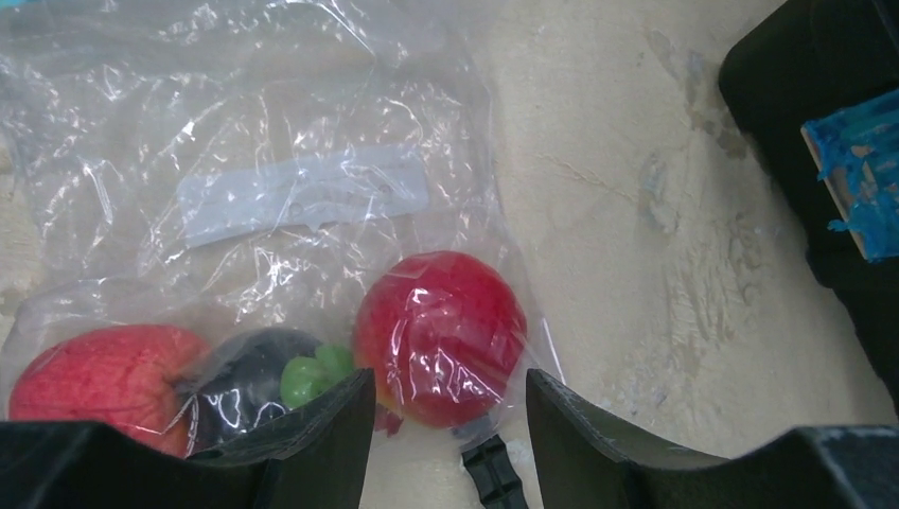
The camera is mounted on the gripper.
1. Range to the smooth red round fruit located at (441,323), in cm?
17 cm
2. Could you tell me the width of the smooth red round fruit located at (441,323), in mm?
67 mm
